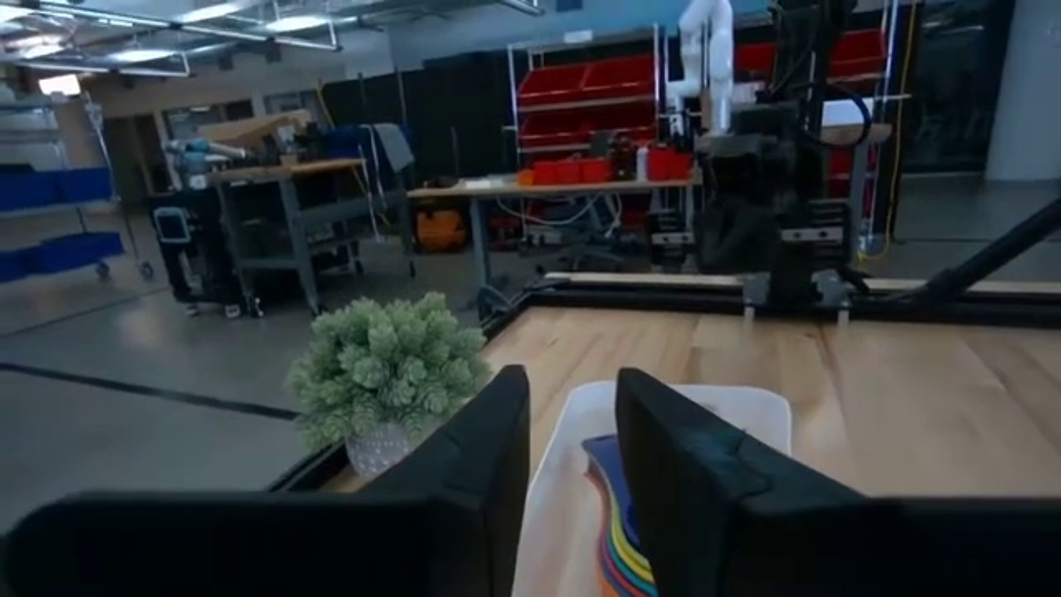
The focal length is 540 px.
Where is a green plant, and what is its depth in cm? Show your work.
Location: (390, 364)
Edges: (301, 436), (452, 310)
Span in pixels = sqrt((452 - 301)^2 + (436 - 310)^2) = 197 px
Physical span ≈ 13.1 cm
Distance = focal length * physical span / span in pixels = 540 * 13.1 / 197 = 35.9 cm
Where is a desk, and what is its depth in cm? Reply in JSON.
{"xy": [904, 390], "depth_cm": 48.4}
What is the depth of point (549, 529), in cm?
33.6
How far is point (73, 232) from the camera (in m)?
4.08
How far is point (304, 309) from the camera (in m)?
3.89
